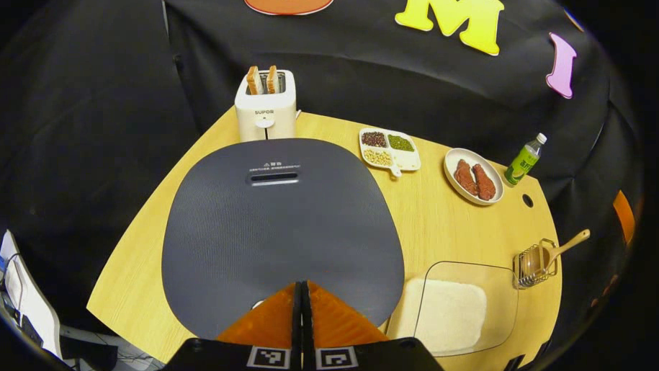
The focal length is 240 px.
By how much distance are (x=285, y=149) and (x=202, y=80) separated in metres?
0.660

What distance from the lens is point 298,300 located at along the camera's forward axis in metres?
0.116

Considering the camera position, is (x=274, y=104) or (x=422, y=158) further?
(x=422, y=158)

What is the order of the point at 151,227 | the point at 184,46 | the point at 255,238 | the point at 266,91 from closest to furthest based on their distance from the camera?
the point at 255,238 < the point at 151,227 < the point at 266,91 < the point at 184,46

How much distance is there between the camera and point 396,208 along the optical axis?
420 mm

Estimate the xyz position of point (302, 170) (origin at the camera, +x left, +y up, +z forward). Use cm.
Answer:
(2.6, 1.6, 21.4)

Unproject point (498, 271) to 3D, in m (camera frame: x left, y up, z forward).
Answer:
(-0.268, -0.147, 0.265)

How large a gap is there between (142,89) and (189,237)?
695mm

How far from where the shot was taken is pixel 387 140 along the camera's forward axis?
21.87 inches

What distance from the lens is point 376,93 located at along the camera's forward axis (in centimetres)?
62.3

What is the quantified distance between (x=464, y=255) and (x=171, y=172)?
0.619 m

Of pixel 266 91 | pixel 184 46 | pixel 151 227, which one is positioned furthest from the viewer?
pixel 184 46

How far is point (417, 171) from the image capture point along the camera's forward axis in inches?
19.83

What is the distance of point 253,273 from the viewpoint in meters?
0.144

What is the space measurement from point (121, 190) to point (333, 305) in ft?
2.741

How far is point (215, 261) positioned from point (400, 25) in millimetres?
692

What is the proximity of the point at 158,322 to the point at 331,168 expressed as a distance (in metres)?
0.352

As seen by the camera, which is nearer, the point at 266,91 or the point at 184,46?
the point at 266,91

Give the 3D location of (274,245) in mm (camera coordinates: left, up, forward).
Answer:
(40, -50, 160)

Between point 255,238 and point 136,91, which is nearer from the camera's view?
point 255,238

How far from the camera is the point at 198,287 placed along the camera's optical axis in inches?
5.08

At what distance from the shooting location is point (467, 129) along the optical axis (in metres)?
0.664

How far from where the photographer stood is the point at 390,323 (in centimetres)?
25.5
